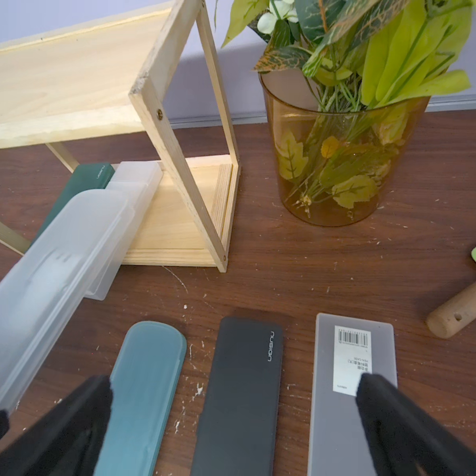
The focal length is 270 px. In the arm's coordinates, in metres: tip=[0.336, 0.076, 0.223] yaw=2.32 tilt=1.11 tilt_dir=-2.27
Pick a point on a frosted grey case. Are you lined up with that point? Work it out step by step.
Frosted grey case: at (339, 453)
Where the gripper would land if it went straight down: (269, 425)
Error right in the image ~ 0.055 m
Error up in the image ~ -0.019 m
Image right, in the arm's axes = (cos(yaw), sin(yaw)) = (cos(2.32), sin(2.32)) = (-0.681, 0.732)
Image up, in the arm's axes = (-sin(yaw), cos(yaw)) = (-0.732, -0.681)
Move = error right * image right + error up * image up = 0.055 * (-0.681, 0.732) + (-0.019) * (-0.732, -0.681) = (-0.024, 0.053) m
New position = tip + move = (0.336, 0.076) + (-0.024, 0.053) = (0.312, 0.129) m
Length of the move = sqrt((-0.024)**2 + 0.053**2) = 0.058 m
Lined up (within 0.02 m)? 0.058 >= 0.02, so no
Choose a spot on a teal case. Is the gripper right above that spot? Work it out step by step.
Teal case: at (152, 354)
Where the gripper would land if it went straight down: (269, 425)
Error right in the image ~ -0.128 m
Error up in the image ~ 0.063 m
Image right, in the arm's axes = (cos(yaw), sin(yaw)) = (cos(2.32), sin(2.32)) = (-0.681, 0.732)
Image up, in the arm's axes = (-sin(yaw), cos(yaw)) = (-0.732, -0.681)
Move = error right * image right + error up * image up = -0.128 * (-0.681, 0.732) + 0.063 * (-0.732, -0.681) = (0.041, -0.137) m
New position = tip + move = (0.336, 0.076) + (0.041, -0.137) = (0.377, -0.061) m
Length of the move = sqrt(0.041**2 + (-0.137)**2) = 0.143 m
Lined up (within 0.02 m)? 0.143 >= 0.02, so no
